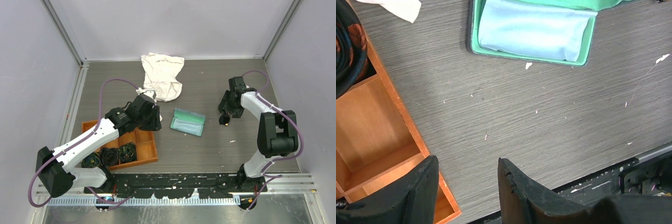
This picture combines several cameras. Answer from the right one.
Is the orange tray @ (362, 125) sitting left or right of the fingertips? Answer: left
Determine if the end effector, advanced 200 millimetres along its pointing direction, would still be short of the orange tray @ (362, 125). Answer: nope
